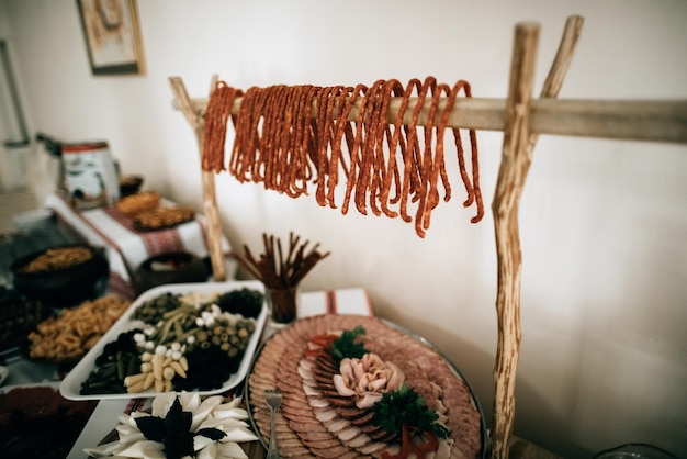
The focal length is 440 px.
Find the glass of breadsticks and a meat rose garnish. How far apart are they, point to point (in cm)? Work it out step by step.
Glass of breadsticks: pixel (281, 272), depth ≈ 84.1 cm
Meat rose garnish: pixel (368, 379), depth ≈ 64.9 cm
Offset in the image plane ≈ 20.7 cm
Depth offset = 84.1 - 64.9 = 19.2 cm
Distance = sqrt(offset in the image plane^2 + depth offset^2) = sqrt(20.7^2 + 19.2^2) = 28.2 cm
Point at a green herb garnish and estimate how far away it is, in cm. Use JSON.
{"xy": [406, 413], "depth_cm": 59.2}
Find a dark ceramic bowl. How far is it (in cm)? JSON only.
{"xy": [63, 277], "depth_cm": 96.9}
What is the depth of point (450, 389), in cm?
65.7
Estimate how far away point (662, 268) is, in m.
0.599
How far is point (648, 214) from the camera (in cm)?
59.7
